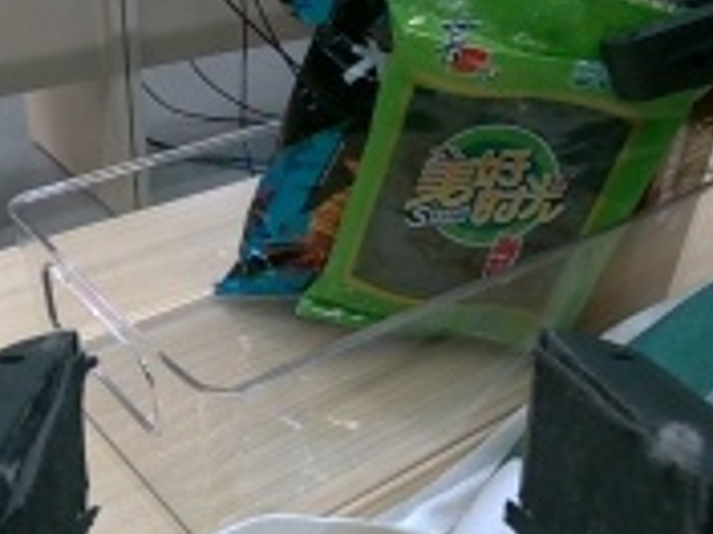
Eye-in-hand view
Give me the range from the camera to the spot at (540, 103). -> 30 cm.
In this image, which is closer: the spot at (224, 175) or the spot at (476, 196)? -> The spot at (476, 196).
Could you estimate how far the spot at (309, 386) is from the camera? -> 26 cm.
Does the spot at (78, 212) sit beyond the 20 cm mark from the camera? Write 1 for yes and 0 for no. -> 1
